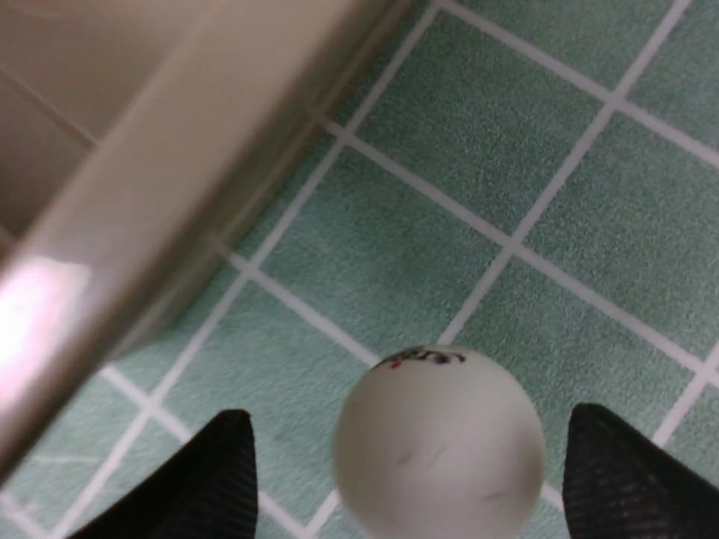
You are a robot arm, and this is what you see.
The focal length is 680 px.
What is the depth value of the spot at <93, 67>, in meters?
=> 0.183
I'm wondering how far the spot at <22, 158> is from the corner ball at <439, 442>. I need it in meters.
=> 0.136
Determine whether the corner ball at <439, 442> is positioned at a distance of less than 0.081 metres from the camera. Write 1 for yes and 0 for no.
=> 0
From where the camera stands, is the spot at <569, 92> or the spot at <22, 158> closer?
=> spot at <569, 92>
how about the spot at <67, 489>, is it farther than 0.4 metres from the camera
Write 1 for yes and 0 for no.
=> 0
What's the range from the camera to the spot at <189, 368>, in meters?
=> 0.163
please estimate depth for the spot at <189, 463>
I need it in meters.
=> 0.095
